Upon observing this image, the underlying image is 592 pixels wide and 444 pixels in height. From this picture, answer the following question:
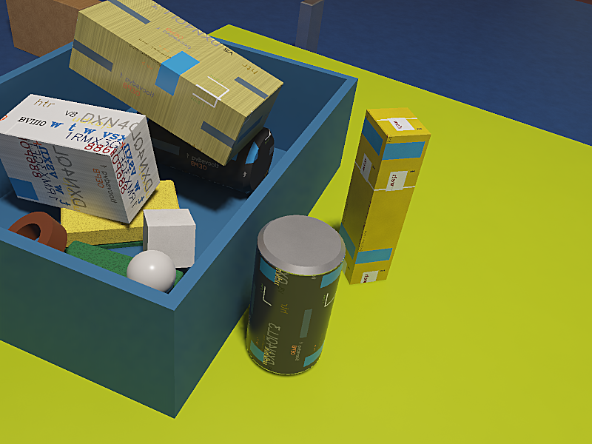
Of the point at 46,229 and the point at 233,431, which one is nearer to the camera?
the point at 233,431

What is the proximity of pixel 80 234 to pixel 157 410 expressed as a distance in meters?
0.193

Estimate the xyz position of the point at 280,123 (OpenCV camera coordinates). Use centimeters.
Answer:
(-1.9, -12.1, 73.0)

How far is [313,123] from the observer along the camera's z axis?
0.576m

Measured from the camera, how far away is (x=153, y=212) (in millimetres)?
534

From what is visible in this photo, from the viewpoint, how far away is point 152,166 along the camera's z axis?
1.885 feet

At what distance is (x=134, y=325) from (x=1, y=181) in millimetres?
305

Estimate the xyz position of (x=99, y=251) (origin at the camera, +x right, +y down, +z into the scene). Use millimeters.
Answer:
(-175, 27, 525)

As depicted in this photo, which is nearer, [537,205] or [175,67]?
[175,67]

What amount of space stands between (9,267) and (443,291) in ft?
1.286

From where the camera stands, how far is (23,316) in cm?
44.3

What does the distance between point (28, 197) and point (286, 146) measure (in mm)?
310

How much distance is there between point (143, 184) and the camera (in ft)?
1.849

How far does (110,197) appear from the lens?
0.536 meters

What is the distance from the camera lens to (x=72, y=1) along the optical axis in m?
2.339

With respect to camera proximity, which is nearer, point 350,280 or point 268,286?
point 268,286

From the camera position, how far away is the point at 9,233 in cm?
40.4
